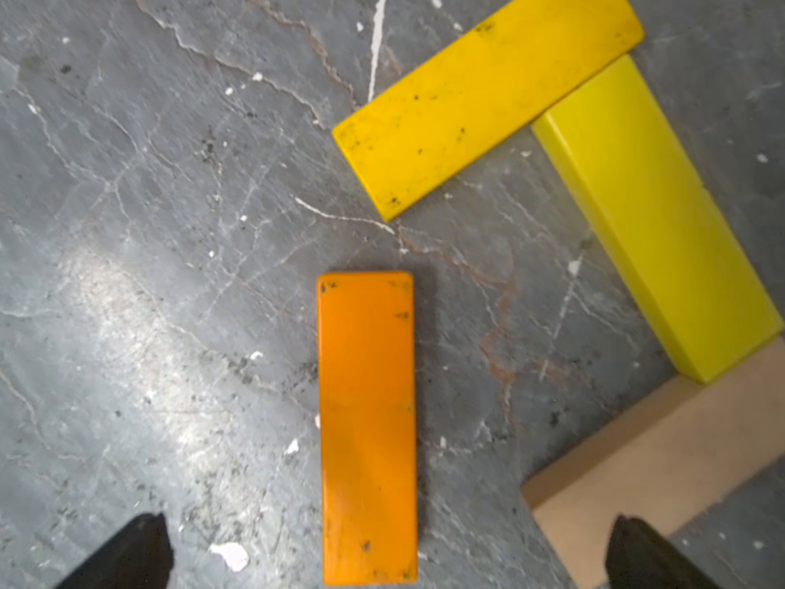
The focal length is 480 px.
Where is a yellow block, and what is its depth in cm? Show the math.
Pixel: (486, 83)
Edge pixels: (458, 38), (521, 127)
Span in the image = sqrt((521 - 458)^2 + (127 - 38)^2) = 109 px
Physical span ≈ 2.9 cm
Depth = focal length * physical span / span in the image = 480 * 2.9 / 109 = 12.8 cm
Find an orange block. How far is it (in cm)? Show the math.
Pixel: (365, 430)
Edge pixels: (364, 272), (371, 583)
Span in the image = sqrt((371 - 364)^2 + (583 - 272)^2) = 311 px
Physical span ≈ 8.5 cm
Depth = focal length * physical span / span in the image = 480 * 8.5 / 311 = 13.1 cm
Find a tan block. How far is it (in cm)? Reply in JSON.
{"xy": [677, 459], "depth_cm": 14.1}
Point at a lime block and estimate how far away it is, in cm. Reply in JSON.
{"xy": [654, 223], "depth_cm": 13.7}
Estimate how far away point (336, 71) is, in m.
0.147
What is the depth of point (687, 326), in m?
0.139
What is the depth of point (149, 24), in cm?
14.5
